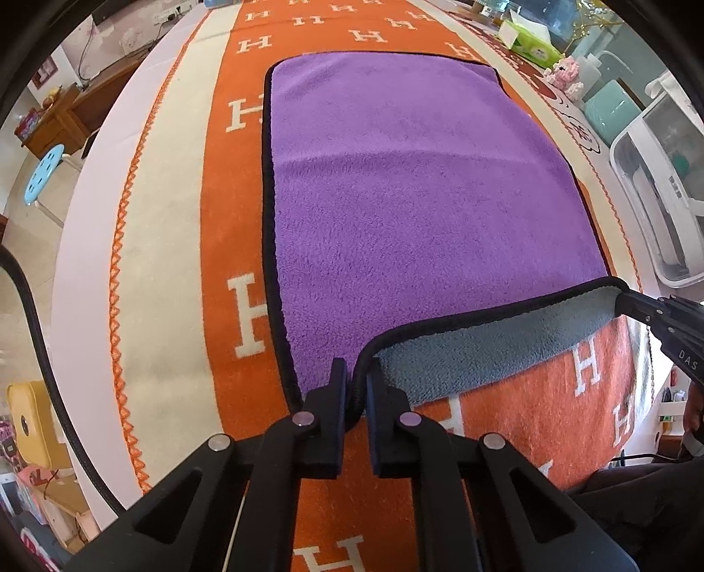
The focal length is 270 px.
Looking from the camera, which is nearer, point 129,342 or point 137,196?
point 129,342

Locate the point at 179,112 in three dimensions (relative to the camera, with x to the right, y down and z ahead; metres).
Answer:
(-0.165, -0.179, 0.175)

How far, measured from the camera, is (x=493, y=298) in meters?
0.152

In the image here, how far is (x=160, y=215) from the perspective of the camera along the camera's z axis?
15.1 cm

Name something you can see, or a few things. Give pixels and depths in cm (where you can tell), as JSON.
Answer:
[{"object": "orange cloth", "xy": [229, 220], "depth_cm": 15.4}, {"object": "purple towel", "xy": [418, 198], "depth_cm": 16.5}, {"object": "teal container", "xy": [612, 110]}, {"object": "blue stool", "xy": [44, 176]}]

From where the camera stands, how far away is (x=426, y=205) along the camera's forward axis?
0.164 meters

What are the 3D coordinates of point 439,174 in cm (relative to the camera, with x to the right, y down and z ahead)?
(6.3, -8.8, 17.2)

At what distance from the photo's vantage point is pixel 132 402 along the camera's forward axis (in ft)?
0.399

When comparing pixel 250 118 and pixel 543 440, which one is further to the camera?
pixel 250 118

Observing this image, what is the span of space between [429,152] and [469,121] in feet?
0.248

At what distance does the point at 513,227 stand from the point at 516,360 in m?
0.095

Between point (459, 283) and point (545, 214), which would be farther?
point (545, 214)

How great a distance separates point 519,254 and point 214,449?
203 mm

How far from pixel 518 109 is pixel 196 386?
39.7 cm

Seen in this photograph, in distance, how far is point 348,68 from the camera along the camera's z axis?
0.195 meters

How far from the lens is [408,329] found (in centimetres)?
13.8

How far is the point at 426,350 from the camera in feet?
0.467

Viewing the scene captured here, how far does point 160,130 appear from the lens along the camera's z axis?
6.67 inches
